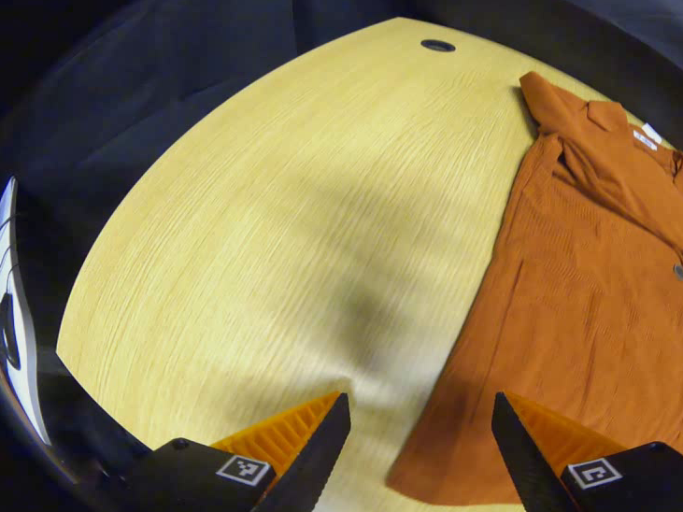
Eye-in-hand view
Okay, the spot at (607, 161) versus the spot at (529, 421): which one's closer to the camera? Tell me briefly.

Going with the spot at (529, 421).

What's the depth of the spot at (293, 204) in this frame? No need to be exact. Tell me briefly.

Approximately 10 inches.

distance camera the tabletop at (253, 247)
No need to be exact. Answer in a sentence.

I'd say 9 inches.

